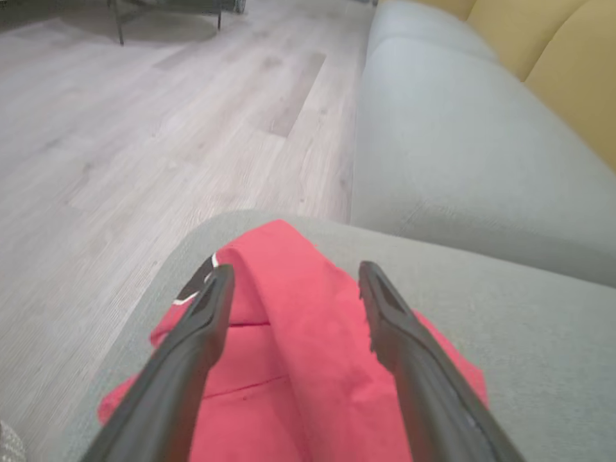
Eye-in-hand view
1. Guess how far point (276, 268) is from the lens.
15.1 centimetres
2. Point (578, 201) and point (145, 99): which is further from the camera?
point (145, 99)
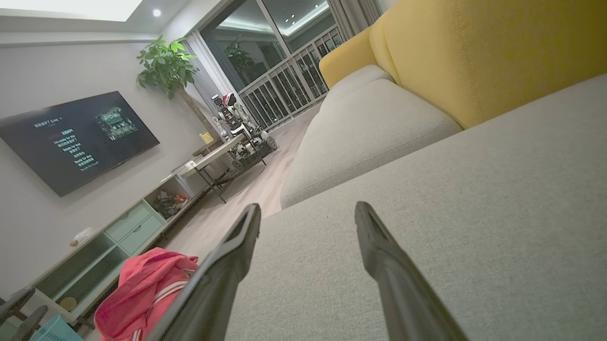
3. Guess how far point (214, 137) is from the lens.
346.8 centimetres
4. Point (317, 127) and point (98, 144): which is further from the camera?
point (98, 144)
